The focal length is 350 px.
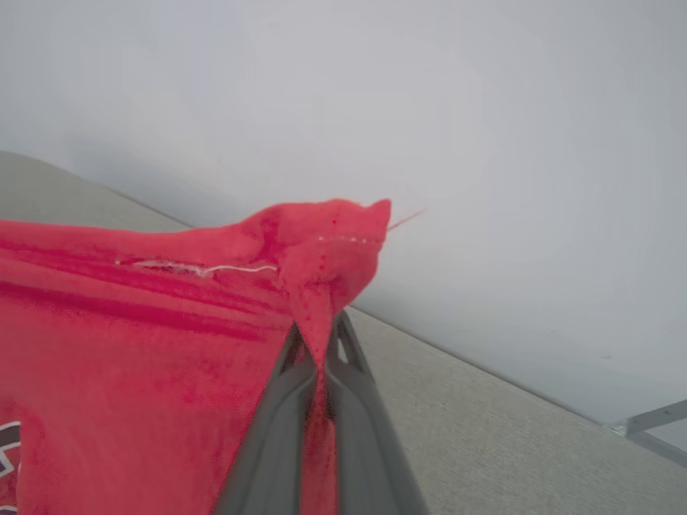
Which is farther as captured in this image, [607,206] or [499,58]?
[607,206]

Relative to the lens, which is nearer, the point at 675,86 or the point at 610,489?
the point at 675,86

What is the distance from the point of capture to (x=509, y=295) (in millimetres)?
437

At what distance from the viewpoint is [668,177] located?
29.3cm

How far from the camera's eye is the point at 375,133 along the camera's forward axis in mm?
353

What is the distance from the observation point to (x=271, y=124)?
381mm

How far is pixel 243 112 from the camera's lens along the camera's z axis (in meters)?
0.381

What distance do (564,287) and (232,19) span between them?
436mm

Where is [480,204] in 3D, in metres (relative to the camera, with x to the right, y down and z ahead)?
(0.140, -0.054, 0.376)

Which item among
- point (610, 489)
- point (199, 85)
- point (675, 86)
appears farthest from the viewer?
point (199, 85)

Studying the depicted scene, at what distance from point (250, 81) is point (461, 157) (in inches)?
8.76

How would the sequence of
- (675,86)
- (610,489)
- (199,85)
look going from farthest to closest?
(199,85), (610,489), (675,86)

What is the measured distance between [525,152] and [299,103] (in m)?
0.214

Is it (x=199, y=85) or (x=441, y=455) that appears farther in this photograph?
(x=199, y=85)

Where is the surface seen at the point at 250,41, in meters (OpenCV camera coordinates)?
(-0.085, -0.200, 0.316)

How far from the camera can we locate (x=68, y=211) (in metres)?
0.390

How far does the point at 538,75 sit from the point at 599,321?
294 mm

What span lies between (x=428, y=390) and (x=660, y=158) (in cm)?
26.1

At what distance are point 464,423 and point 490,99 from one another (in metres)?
0.270

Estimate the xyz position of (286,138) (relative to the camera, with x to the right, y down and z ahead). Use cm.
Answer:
(-6.4, -13.2, 38.9)

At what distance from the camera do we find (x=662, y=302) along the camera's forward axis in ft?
1.258

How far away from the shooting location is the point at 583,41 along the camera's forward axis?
243mm

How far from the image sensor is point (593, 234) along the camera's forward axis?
359 millimetres
